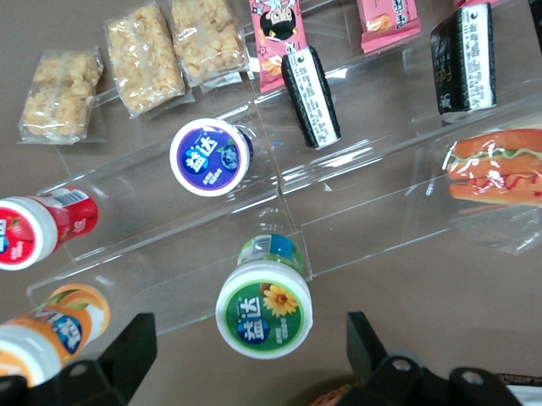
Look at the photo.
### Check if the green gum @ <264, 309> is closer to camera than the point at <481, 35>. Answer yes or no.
yes

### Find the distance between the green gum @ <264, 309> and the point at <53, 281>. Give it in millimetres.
about 204 mm

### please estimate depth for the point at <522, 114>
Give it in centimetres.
about 22.3 cm

